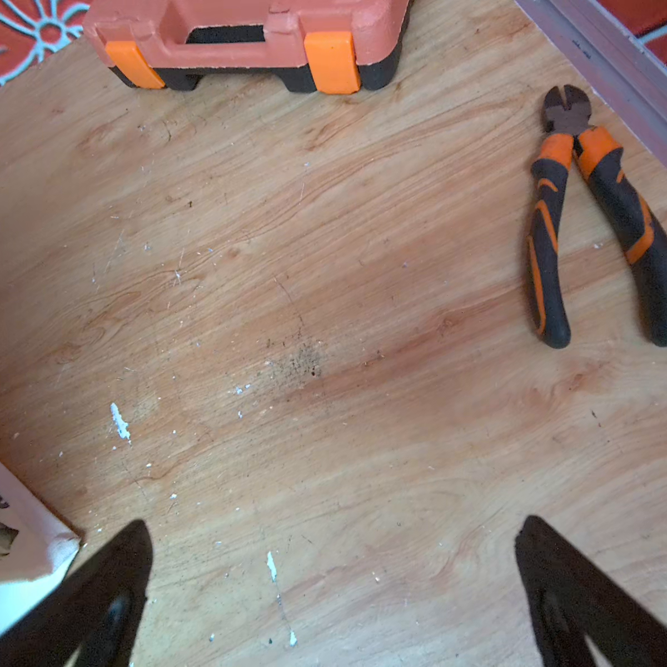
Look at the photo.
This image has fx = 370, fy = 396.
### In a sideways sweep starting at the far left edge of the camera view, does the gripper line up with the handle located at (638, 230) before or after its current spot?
after

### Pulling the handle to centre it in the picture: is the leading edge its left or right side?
left

